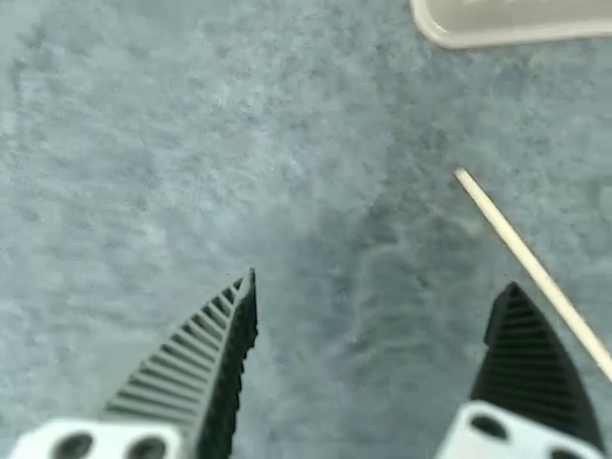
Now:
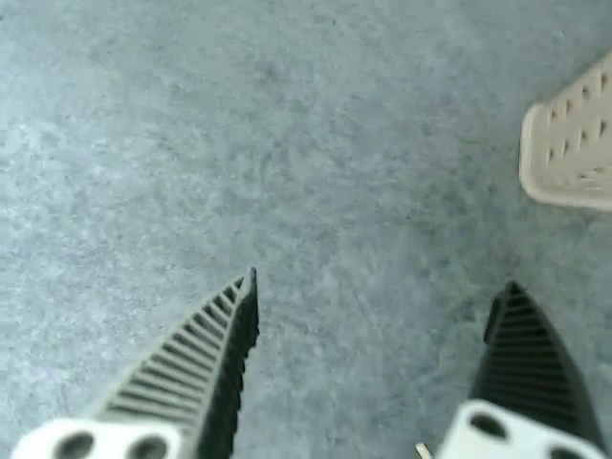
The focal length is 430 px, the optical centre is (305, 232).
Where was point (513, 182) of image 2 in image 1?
[408, 28]
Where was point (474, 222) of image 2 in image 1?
[365, 99]
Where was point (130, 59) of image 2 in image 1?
out of view
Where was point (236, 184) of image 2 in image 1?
out of view
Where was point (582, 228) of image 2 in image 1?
[521, 70]
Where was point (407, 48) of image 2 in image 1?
out of view
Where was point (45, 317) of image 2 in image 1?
out of view
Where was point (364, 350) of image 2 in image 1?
hidden
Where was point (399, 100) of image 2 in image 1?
out of view
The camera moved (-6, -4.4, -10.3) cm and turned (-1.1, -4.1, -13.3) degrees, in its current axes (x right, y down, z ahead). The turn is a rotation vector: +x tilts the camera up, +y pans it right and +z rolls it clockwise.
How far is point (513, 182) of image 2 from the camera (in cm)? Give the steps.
Same point in image 1: (408, 28)
Lens distortion: small
Without the rotation = (408, 28) rotated by (1.1, 4.1, 13.3) degrees = (489, 47)
Parallax in y = 47 - 182 = -135 px
Pixels from centre = 47 - 232 = -185 px
Depth = (focal length * move down - pixels from centre * move ahead) / parallax = (430 * (-4.4) - (-185) * (-10.3)) / (-135) = (-1892 - 1905.5) / (-135) = -3797.5 / (-135) = 28.1 cm
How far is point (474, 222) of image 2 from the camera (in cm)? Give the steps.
Same point in image 1: (365, 99)
Lens distortion: small
Without the rotation = (365, 99) rotated by (1.1, 4.1, 13.3) degrees = (428, 109)
Parallax in y = 109 - 222 = -113 px
Pixels from centre = 109 - 232 = -123 px
Depth = (focal length * move down - pixels from centre * move ahead) / parallax = (430 * (-4.4) - (-123) * (-10.3)) / (-113) = (-1892 - 1266.9) / (-113) = -3158.9 / (-113) = 28.0 cm
